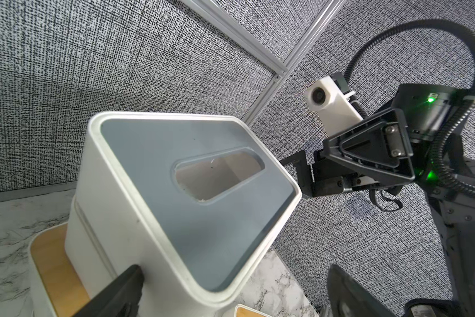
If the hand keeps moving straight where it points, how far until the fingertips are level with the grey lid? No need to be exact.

The remaining forward travel before the fingers are even with the grey lid is 19 mm.

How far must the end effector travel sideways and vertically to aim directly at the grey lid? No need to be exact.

To point right at the grey lid, I need to shift 9 mm left and 9 mm up.

